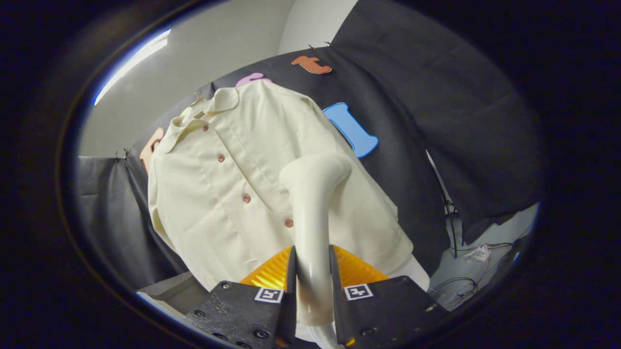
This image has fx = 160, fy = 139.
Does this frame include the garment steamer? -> yes
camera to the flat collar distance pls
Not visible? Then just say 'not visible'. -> roughly 10.9 in
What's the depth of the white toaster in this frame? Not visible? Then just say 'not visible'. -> not visible
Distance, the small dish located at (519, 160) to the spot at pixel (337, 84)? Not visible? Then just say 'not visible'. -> not visible
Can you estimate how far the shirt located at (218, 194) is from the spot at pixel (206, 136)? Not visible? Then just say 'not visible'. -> roughly 5.6 in
